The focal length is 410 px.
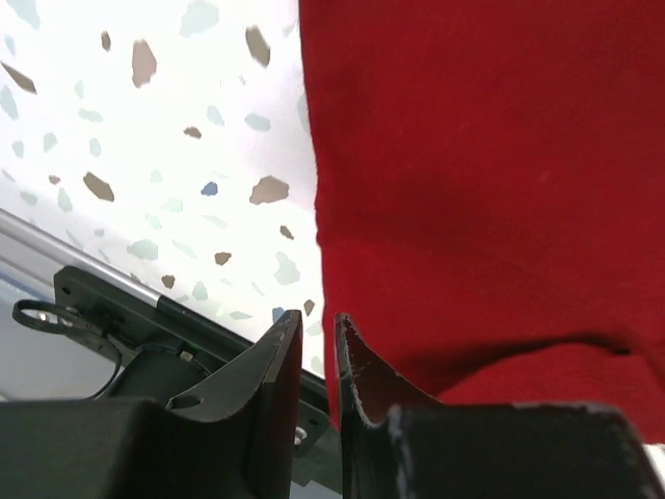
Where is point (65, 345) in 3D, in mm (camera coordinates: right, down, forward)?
(-210, 71, 308)

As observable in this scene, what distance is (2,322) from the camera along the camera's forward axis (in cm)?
31.8

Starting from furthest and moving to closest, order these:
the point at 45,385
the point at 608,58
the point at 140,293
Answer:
the point at 45,385
the point at 140,293
the point at 608,58

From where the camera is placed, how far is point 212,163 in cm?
18.9

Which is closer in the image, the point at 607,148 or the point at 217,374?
the point at 217,374

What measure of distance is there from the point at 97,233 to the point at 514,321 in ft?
0.77

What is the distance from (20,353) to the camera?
1.123ft

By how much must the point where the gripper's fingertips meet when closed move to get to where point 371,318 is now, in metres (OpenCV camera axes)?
(0.025, 0.010, 0.062)

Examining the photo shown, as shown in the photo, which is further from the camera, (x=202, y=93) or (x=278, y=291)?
(x=278, y=291)

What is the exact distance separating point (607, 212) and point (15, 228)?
32.7cm

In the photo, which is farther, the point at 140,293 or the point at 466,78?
the point at 140,293

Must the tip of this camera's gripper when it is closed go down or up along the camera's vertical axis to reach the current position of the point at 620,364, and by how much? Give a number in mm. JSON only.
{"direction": "down", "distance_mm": 24}

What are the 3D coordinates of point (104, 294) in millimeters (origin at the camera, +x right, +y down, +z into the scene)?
(-150, 27, 257)

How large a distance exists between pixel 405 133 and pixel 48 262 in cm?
25.2

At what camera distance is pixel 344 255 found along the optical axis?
0.20 m

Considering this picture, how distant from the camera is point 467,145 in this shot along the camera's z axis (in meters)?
0.15

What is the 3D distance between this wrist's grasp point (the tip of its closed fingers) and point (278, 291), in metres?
0.08

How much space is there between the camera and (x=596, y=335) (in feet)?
0.58

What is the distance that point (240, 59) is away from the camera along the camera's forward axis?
6.23 inches

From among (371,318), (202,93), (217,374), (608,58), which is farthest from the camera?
(371,318)

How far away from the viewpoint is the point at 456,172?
156mm

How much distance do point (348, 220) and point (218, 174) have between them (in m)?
0.07

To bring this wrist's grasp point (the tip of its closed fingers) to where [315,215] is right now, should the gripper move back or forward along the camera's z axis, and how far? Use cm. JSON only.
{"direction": "forward", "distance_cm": 4.0}

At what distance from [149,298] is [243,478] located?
0.22m

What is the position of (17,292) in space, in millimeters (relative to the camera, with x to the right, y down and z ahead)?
(-232, 29, 288)

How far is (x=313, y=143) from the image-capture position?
0.554 feet
